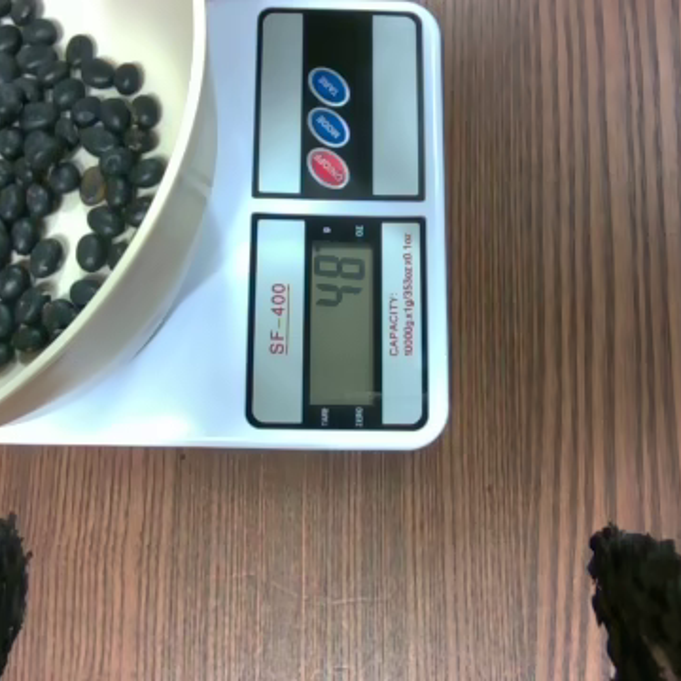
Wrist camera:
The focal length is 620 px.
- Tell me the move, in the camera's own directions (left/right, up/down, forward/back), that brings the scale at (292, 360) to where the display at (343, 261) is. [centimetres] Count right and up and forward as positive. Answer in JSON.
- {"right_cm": 1.6, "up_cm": 3.1, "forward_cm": 0.5}
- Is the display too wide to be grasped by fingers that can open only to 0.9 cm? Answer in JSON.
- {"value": true}
